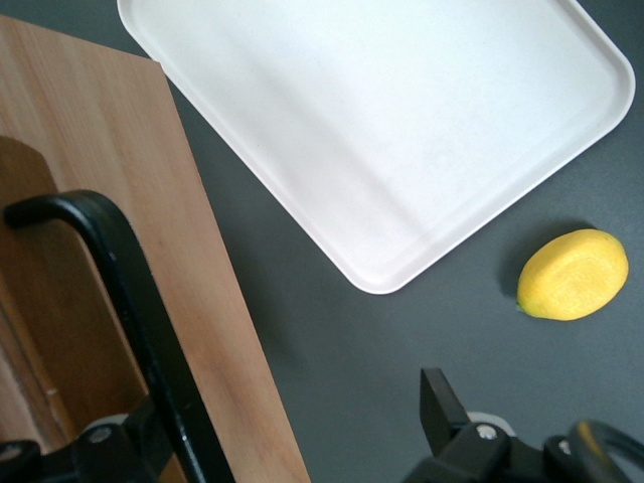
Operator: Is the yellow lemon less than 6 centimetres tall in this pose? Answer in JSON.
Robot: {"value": true}
